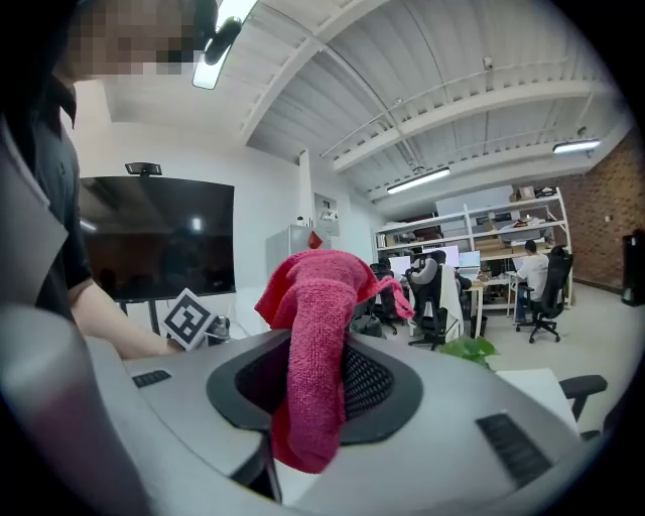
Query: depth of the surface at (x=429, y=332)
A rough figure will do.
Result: I'd estimate 1.3 meters.
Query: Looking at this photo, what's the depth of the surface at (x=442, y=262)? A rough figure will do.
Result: The surface at (x=442, y=262) sits about 1.3 meters away.
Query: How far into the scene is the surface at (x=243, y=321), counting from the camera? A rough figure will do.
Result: 0.8 meters, roughly.
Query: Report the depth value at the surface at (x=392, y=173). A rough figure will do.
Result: Roughly 2.7 meters.
